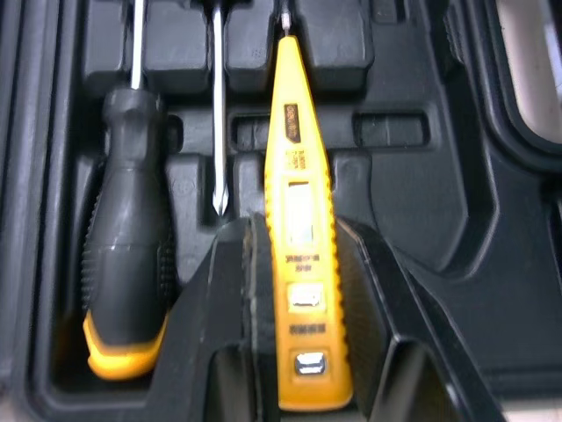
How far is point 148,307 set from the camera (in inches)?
3.64

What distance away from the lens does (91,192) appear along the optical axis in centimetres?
10.7

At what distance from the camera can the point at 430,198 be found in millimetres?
119

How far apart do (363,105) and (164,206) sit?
7.7cm

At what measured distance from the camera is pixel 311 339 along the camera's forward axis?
0.077 meters

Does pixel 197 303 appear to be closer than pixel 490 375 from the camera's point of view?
Yes

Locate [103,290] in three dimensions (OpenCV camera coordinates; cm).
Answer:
(-4.8, 2.1, 9.1)

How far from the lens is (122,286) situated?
9.1 centimetres

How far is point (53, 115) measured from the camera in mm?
107

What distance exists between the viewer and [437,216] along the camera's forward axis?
0.386ft

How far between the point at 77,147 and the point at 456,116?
0.424 feet

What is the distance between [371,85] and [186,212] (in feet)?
0.258

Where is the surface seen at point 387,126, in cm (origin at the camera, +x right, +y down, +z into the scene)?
(3.8, -3.0, 12.5)

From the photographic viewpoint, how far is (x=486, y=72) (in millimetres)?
118

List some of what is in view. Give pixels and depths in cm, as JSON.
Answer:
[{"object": "yellow tester pen", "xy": [297, 201], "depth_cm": 8.9}]

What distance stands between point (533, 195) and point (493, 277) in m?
0.031

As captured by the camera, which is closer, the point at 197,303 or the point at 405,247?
the point at 197,303
